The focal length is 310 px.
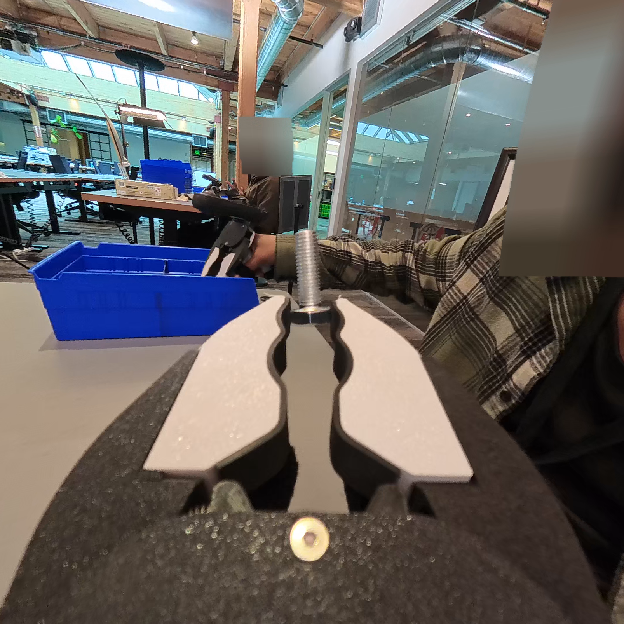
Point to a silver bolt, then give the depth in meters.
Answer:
(307, 270), 0.125 meters

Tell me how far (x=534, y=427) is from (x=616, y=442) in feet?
0.191

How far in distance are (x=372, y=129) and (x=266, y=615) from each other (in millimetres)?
4225

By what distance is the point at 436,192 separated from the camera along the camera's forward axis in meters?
2.907

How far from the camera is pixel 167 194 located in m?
1.786

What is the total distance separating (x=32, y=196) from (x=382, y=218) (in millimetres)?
3830

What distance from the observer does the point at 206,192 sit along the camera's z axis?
200.5cm

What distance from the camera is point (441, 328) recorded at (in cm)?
41.0

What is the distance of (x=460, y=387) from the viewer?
0.083 meters

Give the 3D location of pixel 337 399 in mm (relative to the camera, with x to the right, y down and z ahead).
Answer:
(7, 22, 78)

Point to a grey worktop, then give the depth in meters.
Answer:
(21, 395), 0.326 meters

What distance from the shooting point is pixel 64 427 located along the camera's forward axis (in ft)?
0.961

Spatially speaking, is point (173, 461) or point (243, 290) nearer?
point (173, 461)

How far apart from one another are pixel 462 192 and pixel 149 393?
3.175 meters

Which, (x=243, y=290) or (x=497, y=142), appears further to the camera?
(x=497, y=142)

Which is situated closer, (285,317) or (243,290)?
(285,317)

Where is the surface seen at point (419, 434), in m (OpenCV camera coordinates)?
(0.025, 0.028, 0.070)

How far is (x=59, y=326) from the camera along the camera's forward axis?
42.8 centimetres

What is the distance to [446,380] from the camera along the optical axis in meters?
0.085

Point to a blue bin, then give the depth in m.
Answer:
(142, 306), 0.450 m
